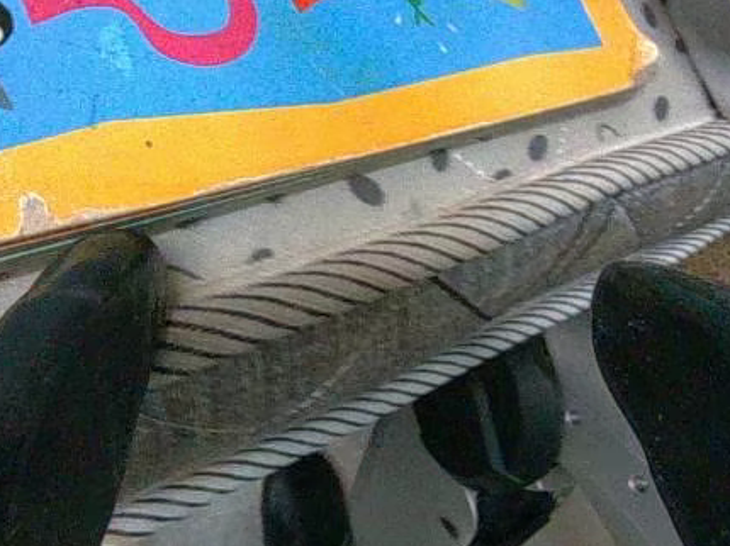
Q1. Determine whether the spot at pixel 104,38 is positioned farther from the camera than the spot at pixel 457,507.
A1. No

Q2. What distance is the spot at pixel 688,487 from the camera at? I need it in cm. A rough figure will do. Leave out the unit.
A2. 8

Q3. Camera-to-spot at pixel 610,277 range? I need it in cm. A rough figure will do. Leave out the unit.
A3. 10

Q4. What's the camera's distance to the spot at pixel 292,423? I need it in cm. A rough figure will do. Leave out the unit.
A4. 14

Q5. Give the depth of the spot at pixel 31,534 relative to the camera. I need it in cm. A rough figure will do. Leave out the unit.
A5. 6

